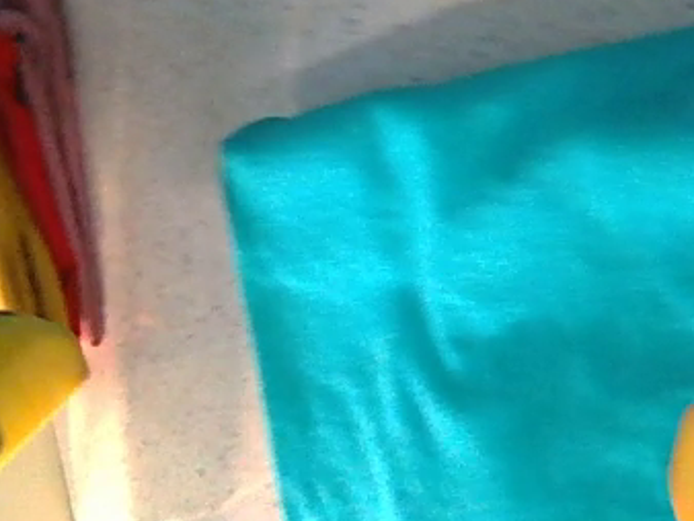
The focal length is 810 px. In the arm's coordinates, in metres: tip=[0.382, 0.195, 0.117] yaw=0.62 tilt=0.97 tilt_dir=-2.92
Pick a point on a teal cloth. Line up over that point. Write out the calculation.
Teal cloth: at (506, 265)
Spot straight below the gripper: (688, 309)
Gap right in the image ≈ -0.037 m
Gap up in the image ≈ 0.000 m
Image right, in the arm's axes = (cos(yaw), sin(yaw)) = (cos(0.62), sin(0.62)) = (0.814, 0.581)
Image up, in the arm's axes = (-sin(yaw), cos(yaw)) = (-0.581, 0.814)
Move = gap right × image right + gap up × image up = -0.037 × (0.814, 0.581) + 0.000 × (-0.581, 0.814) = (-0.030, -0.021) m
Target = tip + move = (0.382, 0.195) + (-0.030, -0.021) = (0.352, 0.174) m
Distance to move = √((-0.030)² + (-0.021)²) = 0.037 m
Already lined up (within 0.02 m)? 0.037 ≥ 0.02, so no
